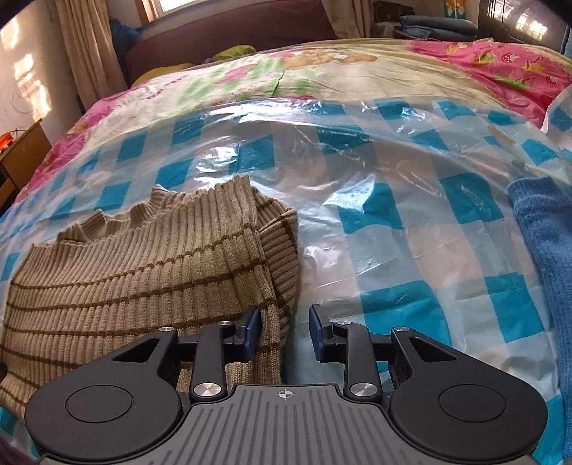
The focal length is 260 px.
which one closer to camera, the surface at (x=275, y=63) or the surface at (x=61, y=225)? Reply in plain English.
The surface at (x=61, y=225), I think.

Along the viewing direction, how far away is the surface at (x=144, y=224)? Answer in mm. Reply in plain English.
I'd say 256 mm.

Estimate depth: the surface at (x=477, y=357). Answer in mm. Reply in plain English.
The depth is 133 mm.

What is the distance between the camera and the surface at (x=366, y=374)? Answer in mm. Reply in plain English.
I'd estimate 62 mm.

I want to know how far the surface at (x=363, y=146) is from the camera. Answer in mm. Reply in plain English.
Close to 266 mm.

